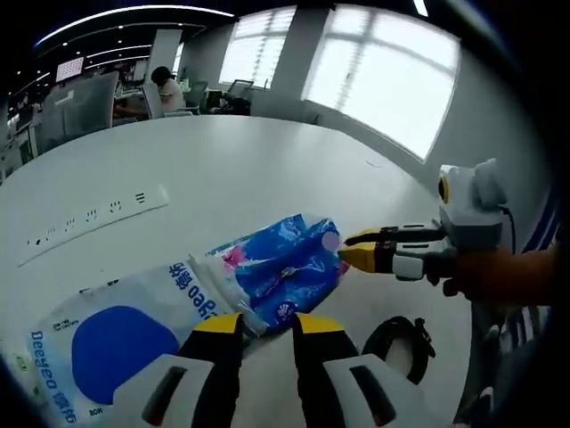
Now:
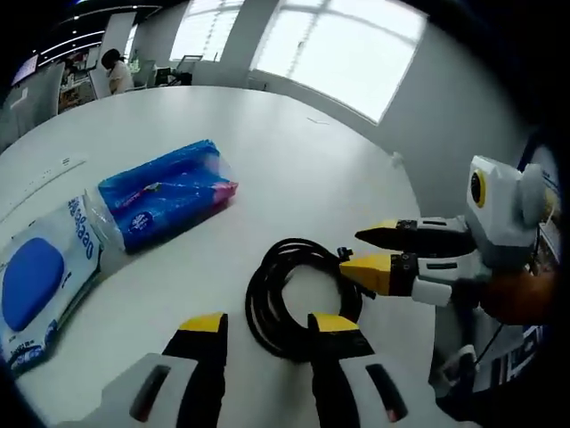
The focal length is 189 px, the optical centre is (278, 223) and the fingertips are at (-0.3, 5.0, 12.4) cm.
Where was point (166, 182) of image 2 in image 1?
[299, 266]
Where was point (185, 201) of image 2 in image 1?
[318, 286]
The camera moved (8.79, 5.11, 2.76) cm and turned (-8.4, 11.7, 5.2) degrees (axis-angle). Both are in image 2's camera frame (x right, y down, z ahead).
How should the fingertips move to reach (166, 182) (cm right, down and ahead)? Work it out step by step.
Match in image 1: (299, 266)
Lens distortion: too large to triangulate
Depth ≈ 14.7 cm
Right of the camera ≈ -10.2 cm
Down from the camera ≈ -3.8 cm
Offset = (right, down, depth) − fingertips = (-10.2, -3.8, 14.7) − (-0.3, 5.0, 12.4) = (-9.9, -8.8, 2.3) cm
If I closed now, would that point be between the fingertips? no
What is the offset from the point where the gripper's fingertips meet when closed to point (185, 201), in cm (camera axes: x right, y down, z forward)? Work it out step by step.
Match in image 1: (318, 286)
Lens distortion: too large to triangulate
Depth ≈ 15.2 cm
Right of the camera ≈ -8.2 cm
Down from the camera ≈ -1.9 cm
Offset = (right, down, depth) − fingertips = (-8.2, -1.9, 15.2) − (-0.3, 5.0, 12.4) = (-7.9, -6.9, 2.8) cm
If I closed now, would that point be between the fingertips? no
